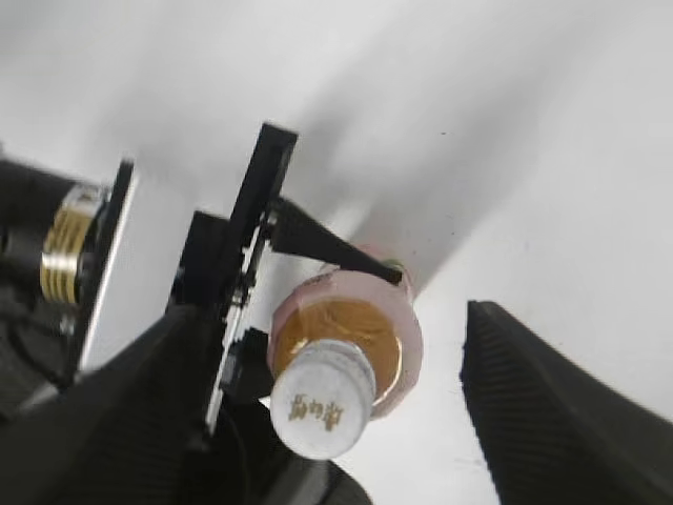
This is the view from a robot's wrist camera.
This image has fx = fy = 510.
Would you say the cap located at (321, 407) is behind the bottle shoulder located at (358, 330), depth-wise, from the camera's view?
no

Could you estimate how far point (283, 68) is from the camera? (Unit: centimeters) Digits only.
36.6

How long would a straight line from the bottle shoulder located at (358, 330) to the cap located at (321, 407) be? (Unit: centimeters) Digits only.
4.3

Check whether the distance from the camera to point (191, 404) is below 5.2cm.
no

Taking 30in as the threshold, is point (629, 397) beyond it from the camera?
no

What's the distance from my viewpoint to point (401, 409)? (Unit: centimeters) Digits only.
37.1

